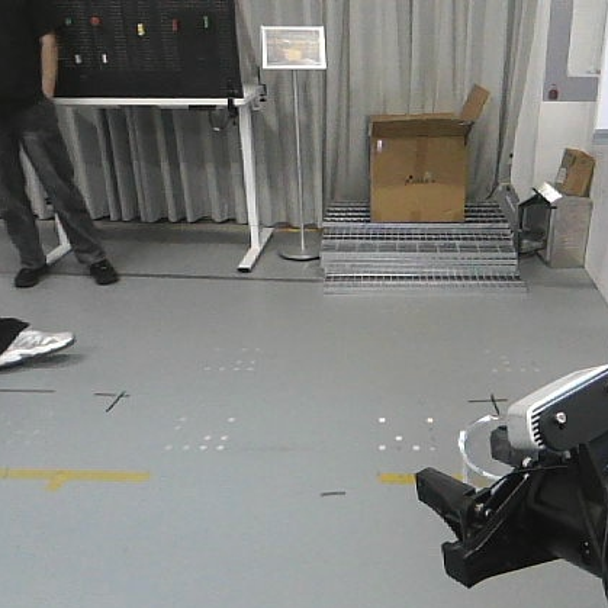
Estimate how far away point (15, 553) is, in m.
1.818
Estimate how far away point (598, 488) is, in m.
0.377
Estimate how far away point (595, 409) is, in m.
0.379
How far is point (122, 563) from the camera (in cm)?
181.9
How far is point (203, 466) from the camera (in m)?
2.214
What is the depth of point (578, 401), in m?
0.375
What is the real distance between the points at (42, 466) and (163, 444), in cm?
35.9
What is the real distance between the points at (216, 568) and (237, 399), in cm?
75.9
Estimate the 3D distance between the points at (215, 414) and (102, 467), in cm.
41.9
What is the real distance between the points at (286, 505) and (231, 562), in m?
0.245
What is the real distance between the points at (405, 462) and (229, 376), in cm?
84.9
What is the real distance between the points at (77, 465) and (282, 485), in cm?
64.8
